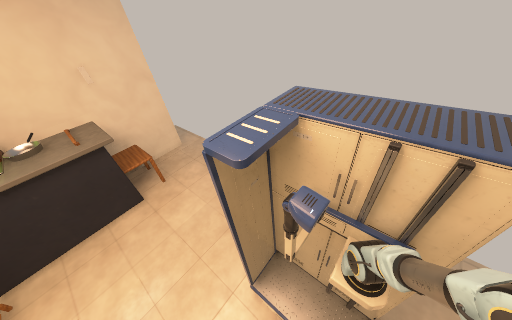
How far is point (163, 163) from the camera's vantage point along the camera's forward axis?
2.970m

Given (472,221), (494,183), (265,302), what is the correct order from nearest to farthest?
1. (494,183)
2. (472,221)
3. (265,302)

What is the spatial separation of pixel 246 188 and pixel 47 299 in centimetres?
222.1

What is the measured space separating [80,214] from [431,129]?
109.15 inches

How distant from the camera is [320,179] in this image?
2.505ft

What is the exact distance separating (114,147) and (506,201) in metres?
3.361

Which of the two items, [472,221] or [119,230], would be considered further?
[119,230]

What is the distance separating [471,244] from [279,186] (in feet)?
2.243

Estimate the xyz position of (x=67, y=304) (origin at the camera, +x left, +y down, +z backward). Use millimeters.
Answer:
(1604, 1229, -1548)

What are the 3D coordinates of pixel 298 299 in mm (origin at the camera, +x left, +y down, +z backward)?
(-300, 984, -1284)

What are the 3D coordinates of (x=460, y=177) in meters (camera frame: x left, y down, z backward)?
(-0.483, 0.041, -0.430)

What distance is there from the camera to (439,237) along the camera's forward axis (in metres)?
0.571

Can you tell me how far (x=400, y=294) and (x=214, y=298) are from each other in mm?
1289

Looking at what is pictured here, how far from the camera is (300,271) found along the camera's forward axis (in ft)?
4.652

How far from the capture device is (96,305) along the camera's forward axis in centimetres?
152.1

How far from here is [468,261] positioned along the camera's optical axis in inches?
58.72

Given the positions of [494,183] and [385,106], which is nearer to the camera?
[494,183]

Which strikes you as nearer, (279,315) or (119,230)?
(279,315)

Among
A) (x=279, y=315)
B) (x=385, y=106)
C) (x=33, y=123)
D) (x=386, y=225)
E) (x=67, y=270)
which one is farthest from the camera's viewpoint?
(x=33, y=123)

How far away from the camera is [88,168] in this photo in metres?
1.812

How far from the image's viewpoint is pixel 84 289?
1626 mm

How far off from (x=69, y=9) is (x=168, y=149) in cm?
193.9

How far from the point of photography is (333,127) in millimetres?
600
